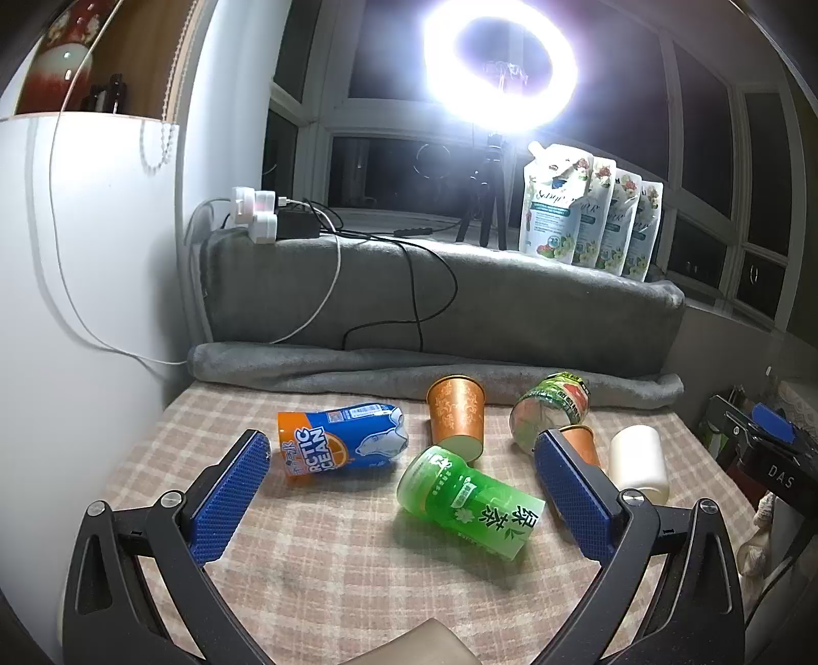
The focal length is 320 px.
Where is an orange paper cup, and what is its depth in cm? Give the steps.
Position in the image: (455, 400)
Opposite edges: (430, 418), (483, 418)
Size in the image = 483 - 430 = 53 px
Real size ≈ 5.8 cm
Distance = focal length * real size / size in the image = 320 * 5.8 / 53 = 35.0 cm
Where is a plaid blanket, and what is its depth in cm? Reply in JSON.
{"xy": [325, 569], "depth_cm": 19.9}
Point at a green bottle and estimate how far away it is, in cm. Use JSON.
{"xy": [438, 488], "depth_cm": 23.1}
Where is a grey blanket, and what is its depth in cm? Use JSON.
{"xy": [382, 372], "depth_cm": 42.5}
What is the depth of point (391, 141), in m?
1.006
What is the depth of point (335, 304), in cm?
42.5
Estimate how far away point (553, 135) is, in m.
0.943
